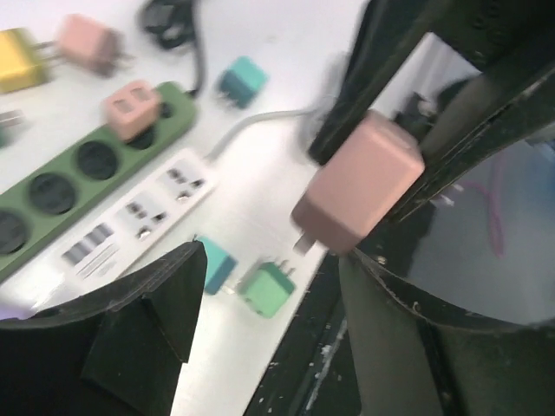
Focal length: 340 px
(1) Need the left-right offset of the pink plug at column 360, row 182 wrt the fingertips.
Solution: right 3.1 centimetres
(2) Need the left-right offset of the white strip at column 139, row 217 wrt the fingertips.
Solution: left 12.3 centimetres
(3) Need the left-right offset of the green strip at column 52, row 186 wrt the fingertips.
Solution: left 18.4 centimetres
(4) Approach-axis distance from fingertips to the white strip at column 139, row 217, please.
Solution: 10.2 centimetres
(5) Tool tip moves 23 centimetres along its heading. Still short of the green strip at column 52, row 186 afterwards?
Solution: no
